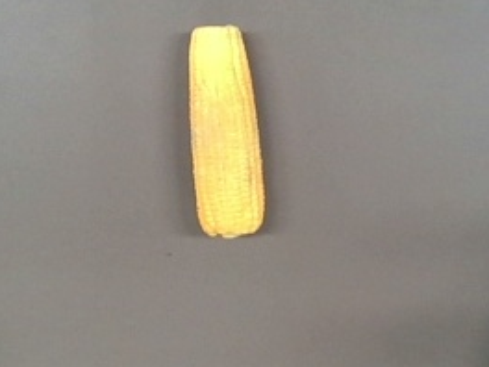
[request] I'd like to know the width of the corn.
[reply] about 4.7 centimeters
[request] How long do you think the corn is?
[reply] about 15.1 centimeters
